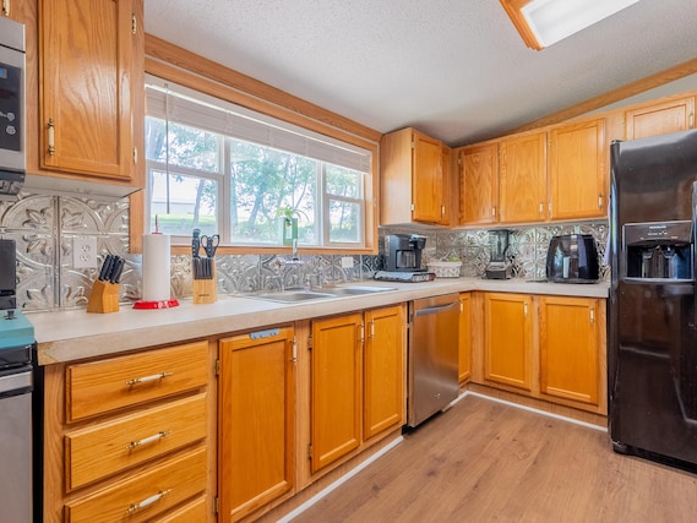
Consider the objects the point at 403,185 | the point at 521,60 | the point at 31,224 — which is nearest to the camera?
the point at 31,224

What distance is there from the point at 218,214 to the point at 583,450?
2.49 meters

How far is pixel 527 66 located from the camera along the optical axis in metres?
2.35

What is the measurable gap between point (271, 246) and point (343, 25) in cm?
123

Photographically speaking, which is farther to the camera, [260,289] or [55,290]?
[260,289]

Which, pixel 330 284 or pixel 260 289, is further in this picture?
pixel 330 284

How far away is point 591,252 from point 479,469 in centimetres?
174

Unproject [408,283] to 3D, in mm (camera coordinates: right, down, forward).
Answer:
(434, 161, 2630)

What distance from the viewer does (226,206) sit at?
203cm

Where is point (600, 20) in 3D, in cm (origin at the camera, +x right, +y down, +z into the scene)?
(134, -128, 194)

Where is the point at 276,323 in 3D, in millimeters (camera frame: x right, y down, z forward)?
(-300, 259, 1491)

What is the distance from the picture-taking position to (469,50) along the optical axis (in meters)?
2.10

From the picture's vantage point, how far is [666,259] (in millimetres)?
1965

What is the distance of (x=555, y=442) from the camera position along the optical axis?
2210mm

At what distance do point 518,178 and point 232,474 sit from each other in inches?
113

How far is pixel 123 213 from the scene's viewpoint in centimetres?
158

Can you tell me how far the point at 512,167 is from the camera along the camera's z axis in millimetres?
3033

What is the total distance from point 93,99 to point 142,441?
1145 millimetres

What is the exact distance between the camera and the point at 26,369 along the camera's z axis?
0.84 metres

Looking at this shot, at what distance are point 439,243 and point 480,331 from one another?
112 centimetres

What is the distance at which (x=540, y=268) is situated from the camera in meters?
3.17

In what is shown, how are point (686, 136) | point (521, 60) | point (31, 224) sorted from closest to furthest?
point (31, 224) < point (686, 136) < point (521, 60)
